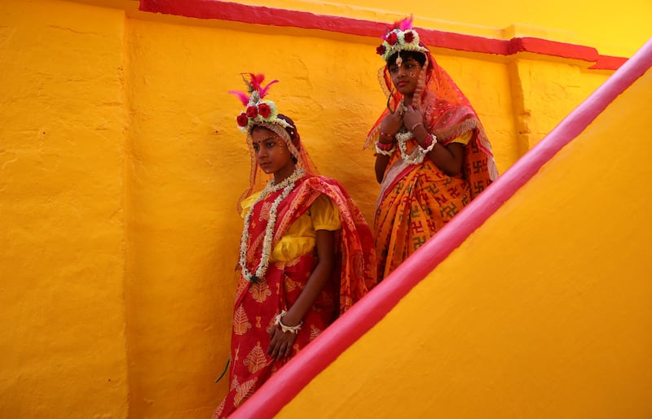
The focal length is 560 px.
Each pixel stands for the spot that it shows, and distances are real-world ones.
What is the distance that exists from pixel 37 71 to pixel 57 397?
4.98ft

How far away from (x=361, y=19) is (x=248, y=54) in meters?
0.78

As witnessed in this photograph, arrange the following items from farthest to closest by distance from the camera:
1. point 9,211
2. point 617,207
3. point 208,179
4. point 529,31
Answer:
point 529,31 → point 208,179 → point 9,211 → point 617,207

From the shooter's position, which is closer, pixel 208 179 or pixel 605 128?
pixel 605 128

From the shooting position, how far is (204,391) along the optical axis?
9.50ft

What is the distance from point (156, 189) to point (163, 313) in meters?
0.65

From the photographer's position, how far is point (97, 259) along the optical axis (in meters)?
2.61

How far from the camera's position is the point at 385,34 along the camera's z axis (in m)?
3.11

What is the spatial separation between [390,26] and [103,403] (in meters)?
2.70

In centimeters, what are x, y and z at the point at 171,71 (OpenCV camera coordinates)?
(-87, -78, 314)

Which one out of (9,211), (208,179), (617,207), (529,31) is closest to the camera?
(617,207)

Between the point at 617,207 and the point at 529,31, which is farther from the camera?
the point at 529,31

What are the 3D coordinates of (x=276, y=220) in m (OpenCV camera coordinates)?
(-0.24, 0.06, 2.78)

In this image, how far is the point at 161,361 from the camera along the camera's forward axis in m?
2.82

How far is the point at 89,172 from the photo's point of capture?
267cm

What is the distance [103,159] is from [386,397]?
199cm

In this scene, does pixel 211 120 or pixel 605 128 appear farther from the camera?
pixel 211 120

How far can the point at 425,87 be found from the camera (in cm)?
310

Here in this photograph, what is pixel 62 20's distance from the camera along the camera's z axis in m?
2.77

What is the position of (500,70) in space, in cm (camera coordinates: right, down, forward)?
(125, -100, 402)

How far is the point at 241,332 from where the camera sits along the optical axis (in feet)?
8.91

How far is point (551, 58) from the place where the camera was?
404cm

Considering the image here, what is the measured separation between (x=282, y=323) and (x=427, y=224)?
907mm
